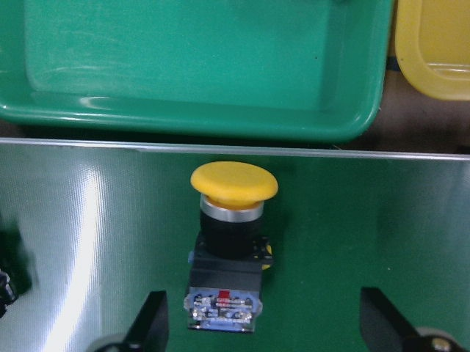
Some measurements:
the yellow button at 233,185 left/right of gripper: left
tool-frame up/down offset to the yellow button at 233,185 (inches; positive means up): +2
